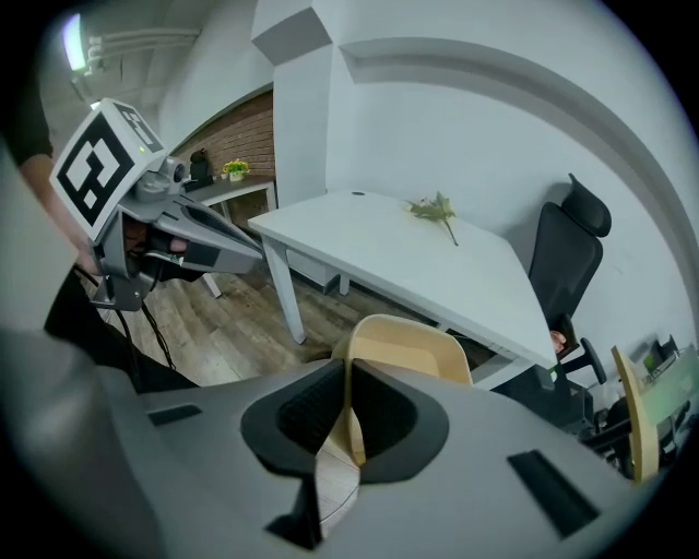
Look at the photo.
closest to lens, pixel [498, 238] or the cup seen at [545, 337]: not visible
